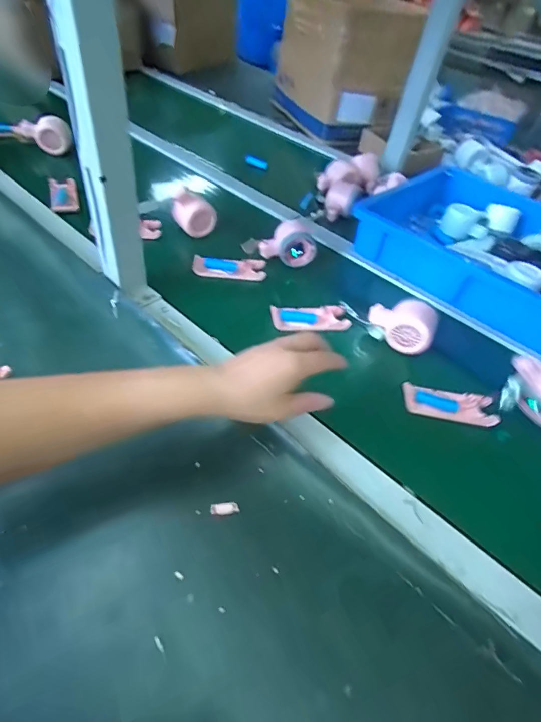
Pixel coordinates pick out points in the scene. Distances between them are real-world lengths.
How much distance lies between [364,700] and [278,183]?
1255 mm

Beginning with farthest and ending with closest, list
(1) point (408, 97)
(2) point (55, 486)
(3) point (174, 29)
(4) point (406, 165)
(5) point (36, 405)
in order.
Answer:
(3) point (174, 29), (4) point (406, 165), (1) point (408, 97), (2) point (55, 486), (5) point (36, 405)

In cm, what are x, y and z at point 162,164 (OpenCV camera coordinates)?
(-23.6, -42.8, 86.5)

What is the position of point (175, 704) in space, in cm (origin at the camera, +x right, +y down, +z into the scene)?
(-6.4, 23.1, 26.7)

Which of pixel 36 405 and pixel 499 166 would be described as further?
pixel 499 166

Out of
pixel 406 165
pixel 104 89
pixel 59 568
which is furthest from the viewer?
pixel 406 165

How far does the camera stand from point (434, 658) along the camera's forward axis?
0.301 m

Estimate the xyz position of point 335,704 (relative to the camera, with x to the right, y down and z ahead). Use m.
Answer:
(0.046, 0.239, 0.276)

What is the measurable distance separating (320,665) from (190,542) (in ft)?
0.435

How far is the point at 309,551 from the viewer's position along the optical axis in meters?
0.342

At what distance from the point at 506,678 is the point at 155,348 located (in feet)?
1.428

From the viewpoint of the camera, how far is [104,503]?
354mm

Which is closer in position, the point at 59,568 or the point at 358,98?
the point at 59,568

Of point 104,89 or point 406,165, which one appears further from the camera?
point 406,165

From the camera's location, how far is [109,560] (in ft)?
1.049

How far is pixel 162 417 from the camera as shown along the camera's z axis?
317 millimetres

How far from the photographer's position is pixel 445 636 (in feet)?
1.023

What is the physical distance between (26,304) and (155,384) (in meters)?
0.290

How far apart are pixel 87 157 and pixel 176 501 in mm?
612

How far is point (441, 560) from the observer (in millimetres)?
354

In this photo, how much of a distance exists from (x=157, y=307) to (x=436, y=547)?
417 millimetres

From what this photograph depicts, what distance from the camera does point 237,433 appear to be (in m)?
0.398

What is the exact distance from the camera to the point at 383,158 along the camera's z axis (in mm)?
883
